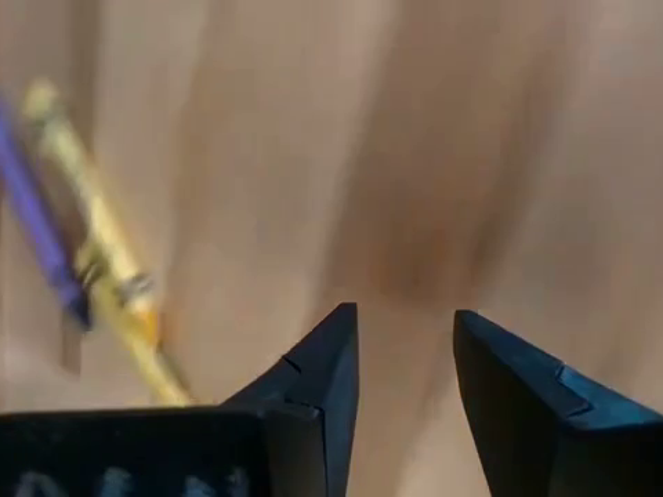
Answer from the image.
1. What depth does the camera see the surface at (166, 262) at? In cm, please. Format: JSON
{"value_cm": 15.6}
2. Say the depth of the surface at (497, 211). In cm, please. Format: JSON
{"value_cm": 10.7}
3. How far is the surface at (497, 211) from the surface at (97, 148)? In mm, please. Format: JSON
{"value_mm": 131}
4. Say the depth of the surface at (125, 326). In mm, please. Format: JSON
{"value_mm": 163}
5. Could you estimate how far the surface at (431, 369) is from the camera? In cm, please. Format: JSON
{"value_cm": 12.4}
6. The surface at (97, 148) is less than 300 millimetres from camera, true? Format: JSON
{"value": true}
